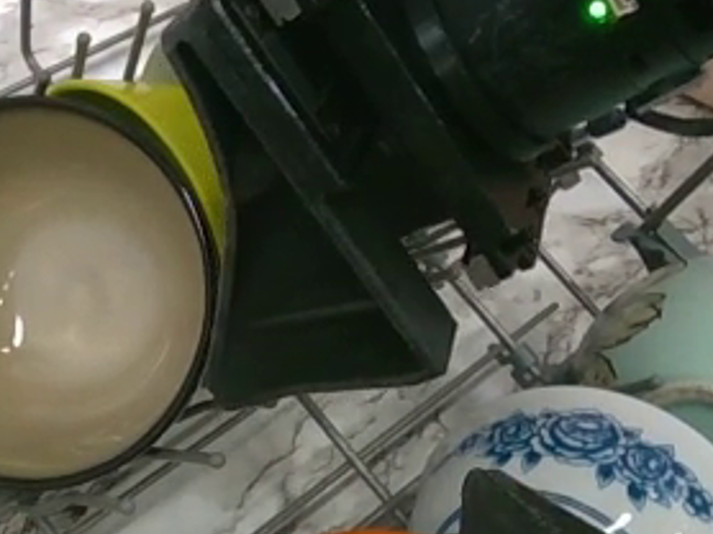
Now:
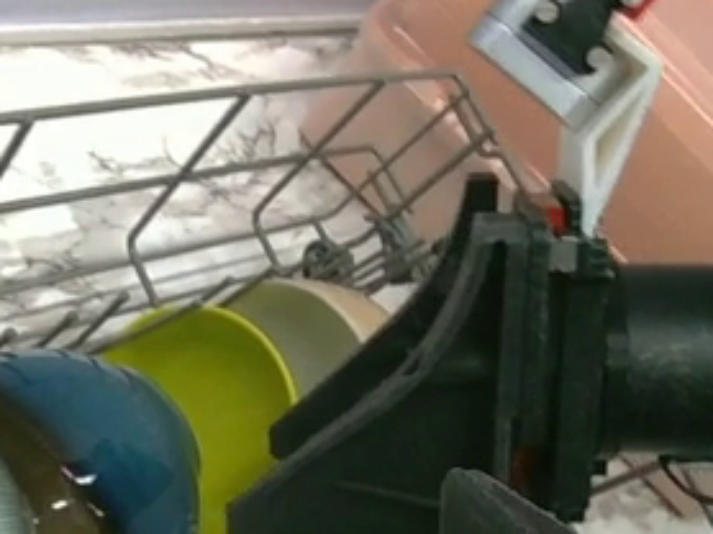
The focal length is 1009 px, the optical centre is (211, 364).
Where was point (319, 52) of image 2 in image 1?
out of view
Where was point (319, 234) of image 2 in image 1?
out of view
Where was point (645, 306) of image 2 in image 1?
moved
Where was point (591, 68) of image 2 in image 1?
moved
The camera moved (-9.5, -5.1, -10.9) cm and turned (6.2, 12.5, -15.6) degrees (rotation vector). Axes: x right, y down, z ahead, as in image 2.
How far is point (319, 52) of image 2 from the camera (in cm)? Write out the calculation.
In image 1: out of view, so can't triangulate
Depth ~ 75.3 cm
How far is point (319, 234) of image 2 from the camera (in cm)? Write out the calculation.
In image 1: out of view, so can't triangulate
Depth ~ 64.0 cm
